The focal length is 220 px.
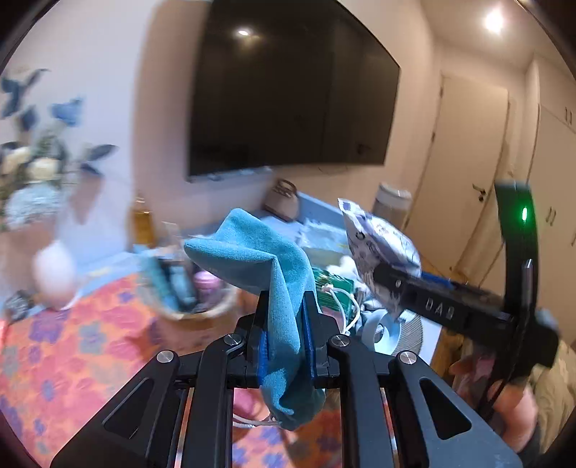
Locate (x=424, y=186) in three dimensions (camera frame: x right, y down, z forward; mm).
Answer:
(1499, -583, 2002)

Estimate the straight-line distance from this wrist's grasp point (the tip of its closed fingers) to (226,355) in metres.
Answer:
0.07

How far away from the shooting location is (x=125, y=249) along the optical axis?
40.6 centimetres

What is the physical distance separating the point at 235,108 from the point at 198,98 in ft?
0.27

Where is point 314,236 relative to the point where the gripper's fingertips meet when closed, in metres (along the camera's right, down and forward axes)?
(0.062, -0.043, 0.352)

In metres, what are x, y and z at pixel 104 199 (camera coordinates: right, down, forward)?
(-0.361, -0.081, 0.325)

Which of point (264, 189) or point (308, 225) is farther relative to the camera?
point (264, 189)

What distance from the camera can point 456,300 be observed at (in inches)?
3.70

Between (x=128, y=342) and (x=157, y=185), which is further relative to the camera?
(x=157, y=185)

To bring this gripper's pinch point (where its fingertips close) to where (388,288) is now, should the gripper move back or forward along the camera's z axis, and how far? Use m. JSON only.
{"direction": "forward", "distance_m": 0.028}

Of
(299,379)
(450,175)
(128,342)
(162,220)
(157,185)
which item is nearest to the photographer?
(299,379)

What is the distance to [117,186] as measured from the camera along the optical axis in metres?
0.34

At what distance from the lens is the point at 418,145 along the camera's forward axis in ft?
5.32

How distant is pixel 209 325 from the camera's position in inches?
7.27

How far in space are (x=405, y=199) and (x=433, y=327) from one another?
0.27 m

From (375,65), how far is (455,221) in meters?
1.88

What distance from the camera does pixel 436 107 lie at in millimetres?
1564

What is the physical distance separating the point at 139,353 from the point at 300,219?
523mm

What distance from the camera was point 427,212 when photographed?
2.04m

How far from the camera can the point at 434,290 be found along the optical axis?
0.358ft

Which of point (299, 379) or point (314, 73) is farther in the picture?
point (314, 73)

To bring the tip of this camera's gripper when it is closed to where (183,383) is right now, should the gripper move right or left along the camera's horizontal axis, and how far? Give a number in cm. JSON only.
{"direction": "left", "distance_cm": 3.6}

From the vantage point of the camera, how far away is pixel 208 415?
4.3 centimetres

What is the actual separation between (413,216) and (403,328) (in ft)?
7.64

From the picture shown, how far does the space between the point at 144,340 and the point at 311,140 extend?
0.58 meters

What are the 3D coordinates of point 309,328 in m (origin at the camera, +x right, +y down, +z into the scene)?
(0.010, 0.037, 0.088)

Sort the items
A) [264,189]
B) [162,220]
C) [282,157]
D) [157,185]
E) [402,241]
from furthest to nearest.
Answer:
1. [264,189]
2. [282,157]
3. [162,220]
4. [157,185]
5. [402,241]
